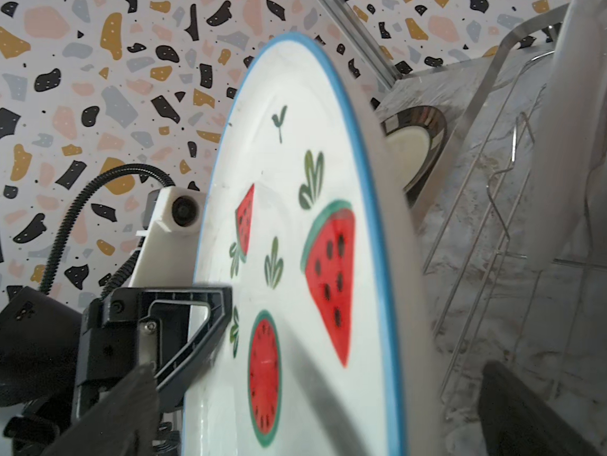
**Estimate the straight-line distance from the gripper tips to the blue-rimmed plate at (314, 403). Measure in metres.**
0.009 m from the fingertips.

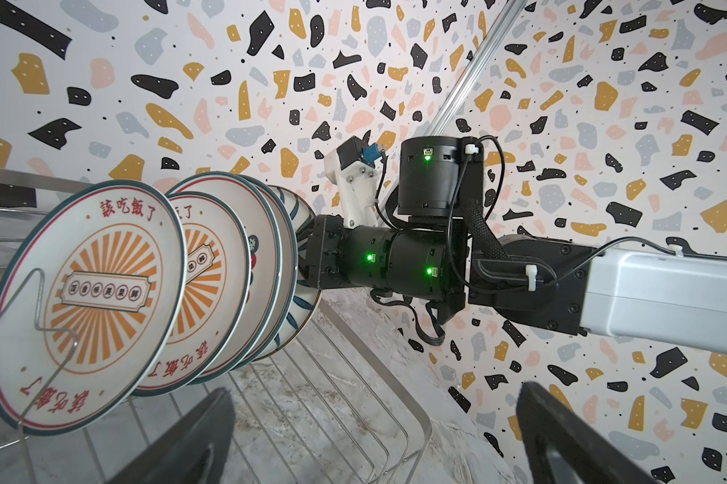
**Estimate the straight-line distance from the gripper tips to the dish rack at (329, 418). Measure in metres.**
0.346 m from the fingertips.

